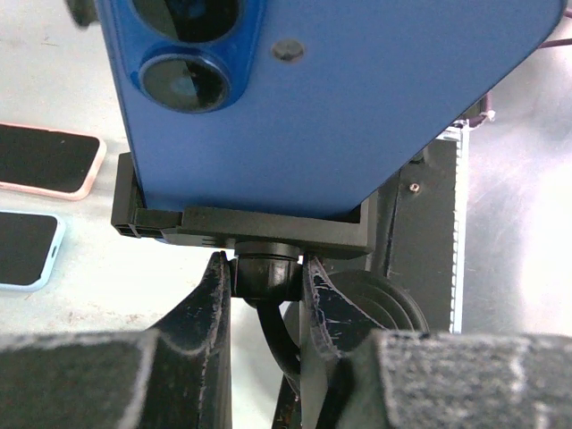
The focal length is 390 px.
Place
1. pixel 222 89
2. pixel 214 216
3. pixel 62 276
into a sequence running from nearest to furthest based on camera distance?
pixel 222 89, pixel 214 216, pixel 62 276

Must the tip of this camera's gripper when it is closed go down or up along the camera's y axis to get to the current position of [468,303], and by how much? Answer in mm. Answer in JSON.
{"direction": "down", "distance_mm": 62}

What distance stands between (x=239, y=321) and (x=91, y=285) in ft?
1.049

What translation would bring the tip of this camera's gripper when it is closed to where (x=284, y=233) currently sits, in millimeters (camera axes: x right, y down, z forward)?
(4, -12, -29)

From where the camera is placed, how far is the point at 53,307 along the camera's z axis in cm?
34.0

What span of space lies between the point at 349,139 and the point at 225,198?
43 mm

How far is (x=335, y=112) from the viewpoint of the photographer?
7.8 centimetres

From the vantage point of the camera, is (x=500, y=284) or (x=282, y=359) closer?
(x=282, y=359)

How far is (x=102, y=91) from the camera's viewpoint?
0.454 m

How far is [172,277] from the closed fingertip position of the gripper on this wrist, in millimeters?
232

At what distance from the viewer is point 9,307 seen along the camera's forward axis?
34.0 cm

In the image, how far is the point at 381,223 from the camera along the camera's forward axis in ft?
1.236

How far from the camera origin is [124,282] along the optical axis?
35.1cm

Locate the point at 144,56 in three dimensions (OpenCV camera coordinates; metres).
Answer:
(-0.023, -0.026, 0.063)

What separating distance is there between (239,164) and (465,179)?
1.201 ft

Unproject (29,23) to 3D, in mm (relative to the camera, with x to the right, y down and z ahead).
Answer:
(-346, -257, 508)

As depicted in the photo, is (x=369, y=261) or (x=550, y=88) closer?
(x=369, y=261)

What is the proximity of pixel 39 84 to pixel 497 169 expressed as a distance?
0.538 m

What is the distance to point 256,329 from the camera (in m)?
0.088

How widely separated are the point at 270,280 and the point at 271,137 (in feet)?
0.173

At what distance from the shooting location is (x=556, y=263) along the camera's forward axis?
1.192 ft

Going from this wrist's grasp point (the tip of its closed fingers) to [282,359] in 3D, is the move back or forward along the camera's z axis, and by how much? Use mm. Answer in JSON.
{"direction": "back", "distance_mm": 28}

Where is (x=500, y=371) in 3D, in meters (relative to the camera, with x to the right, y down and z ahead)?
(0.018, 0.013, 0.032)

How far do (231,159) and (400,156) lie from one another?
0.041 m

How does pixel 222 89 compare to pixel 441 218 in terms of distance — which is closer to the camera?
pixel 222 89

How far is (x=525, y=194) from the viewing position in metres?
0.397

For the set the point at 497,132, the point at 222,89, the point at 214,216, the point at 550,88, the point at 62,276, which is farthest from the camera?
the point at 550,88
